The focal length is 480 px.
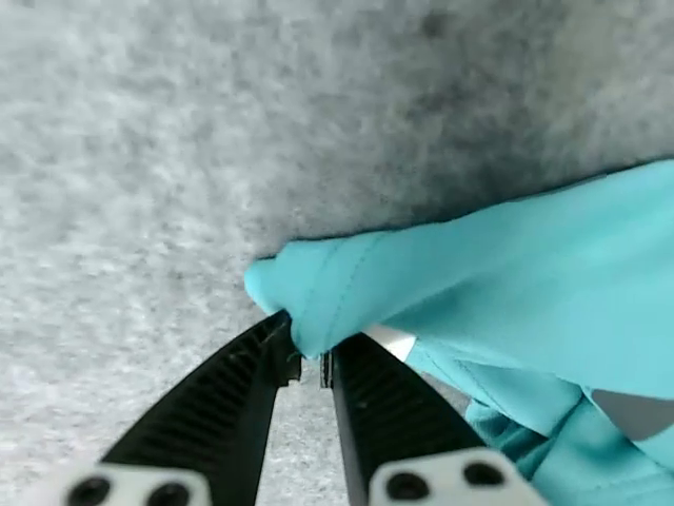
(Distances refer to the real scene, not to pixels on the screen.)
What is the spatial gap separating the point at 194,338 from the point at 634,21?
4.89 inches

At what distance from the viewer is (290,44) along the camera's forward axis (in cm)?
8.2

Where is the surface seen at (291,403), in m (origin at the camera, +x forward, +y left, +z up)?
(0.165, 0.011, -0.053)

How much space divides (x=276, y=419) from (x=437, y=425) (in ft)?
0.316

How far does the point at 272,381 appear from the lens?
114 mm

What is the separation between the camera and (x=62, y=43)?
78mm

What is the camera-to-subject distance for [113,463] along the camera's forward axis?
80 mm

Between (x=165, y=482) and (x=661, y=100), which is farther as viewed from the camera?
(x=661, y=100)

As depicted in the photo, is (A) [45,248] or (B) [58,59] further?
(A) [45,248]

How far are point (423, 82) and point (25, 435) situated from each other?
6.89 inches

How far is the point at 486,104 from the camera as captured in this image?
9.2cm

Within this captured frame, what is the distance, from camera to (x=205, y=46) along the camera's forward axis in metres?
0.081

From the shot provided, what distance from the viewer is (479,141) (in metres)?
0.098

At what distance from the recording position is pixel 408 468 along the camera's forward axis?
2.97 inches

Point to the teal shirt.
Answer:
(506,285)

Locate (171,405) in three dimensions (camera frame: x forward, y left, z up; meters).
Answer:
(0.094, 0.030, -0.031)
